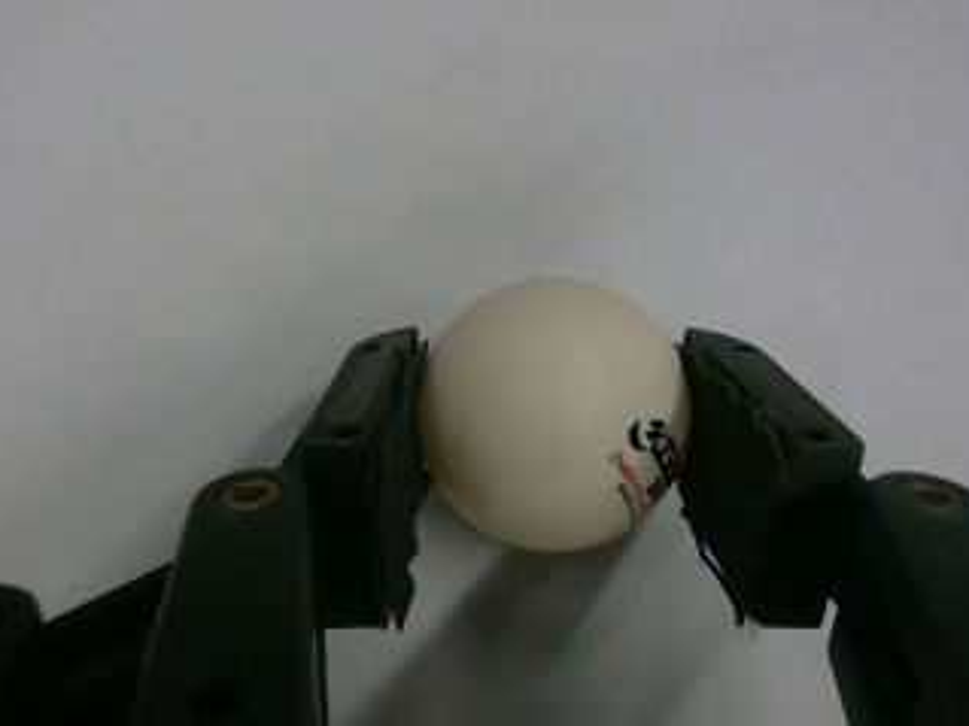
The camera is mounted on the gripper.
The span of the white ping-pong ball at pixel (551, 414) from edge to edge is 3.3cm.
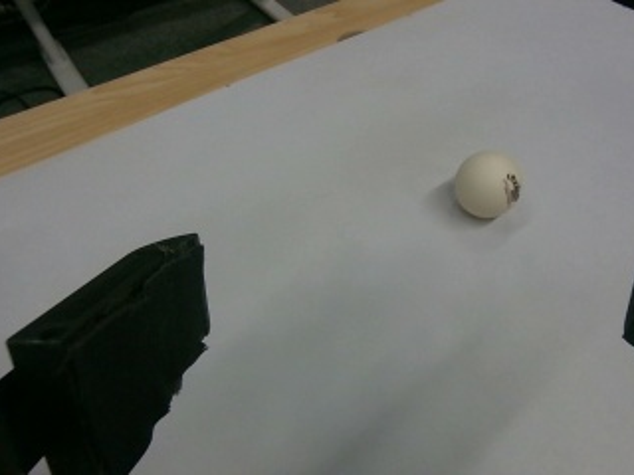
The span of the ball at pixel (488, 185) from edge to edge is 3.7cm.
